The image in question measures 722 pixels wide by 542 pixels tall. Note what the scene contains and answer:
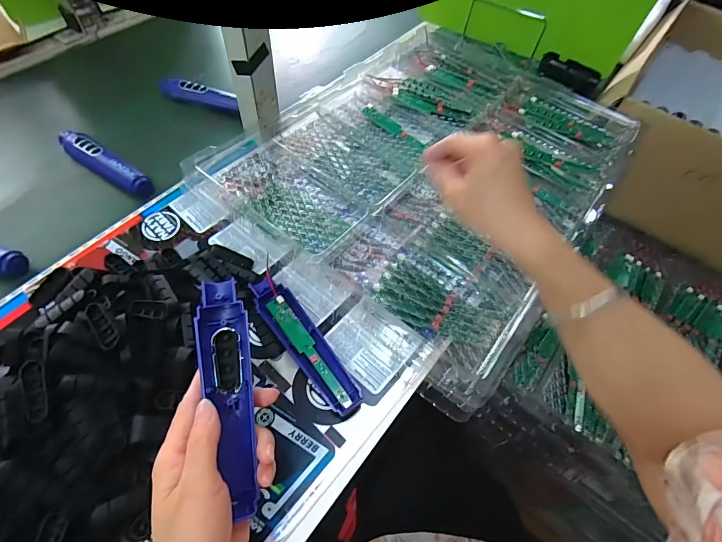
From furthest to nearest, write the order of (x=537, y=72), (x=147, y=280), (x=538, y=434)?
(x=537, y=72), (x=538, y=434), (x=147, y=280)

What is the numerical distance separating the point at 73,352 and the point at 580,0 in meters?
0.939

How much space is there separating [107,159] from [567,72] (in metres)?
0.839

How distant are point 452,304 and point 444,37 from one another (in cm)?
65.7

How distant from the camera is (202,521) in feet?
0.739

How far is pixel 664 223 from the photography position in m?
0.714

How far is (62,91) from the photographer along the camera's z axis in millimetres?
676

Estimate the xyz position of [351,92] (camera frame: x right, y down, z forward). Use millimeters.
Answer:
(-16, -296, 613)

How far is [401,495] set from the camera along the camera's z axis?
55.4 cm

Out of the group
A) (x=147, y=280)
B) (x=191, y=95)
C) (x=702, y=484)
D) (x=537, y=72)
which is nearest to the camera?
(x=702, y=484)

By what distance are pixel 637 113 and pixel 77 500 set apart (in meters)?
0.948

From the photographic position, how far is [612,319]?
0.905 feet

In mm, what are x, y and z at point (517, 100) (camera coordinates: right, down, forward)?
(279, -302, 657)

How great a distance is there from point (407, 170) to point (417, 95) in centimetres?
18.5

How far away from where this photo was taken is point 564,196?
53.8 cm

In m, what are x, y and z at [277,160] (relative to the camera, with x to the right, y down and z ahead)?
(-0.116, -0.155, 0.518)

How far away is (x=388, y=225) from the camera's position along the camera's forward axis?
478 mm

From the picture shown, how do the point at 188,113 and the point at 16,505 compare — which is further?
the point at 188,113

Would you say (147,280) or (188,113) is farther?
(188,113)

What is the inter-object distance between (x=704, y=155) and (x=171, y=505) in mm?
862

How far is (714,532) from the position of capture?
0.676 feet

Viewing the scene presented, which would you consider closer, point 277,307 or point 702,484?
point 702,484

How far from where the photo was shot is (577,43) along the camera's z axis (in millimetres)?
718
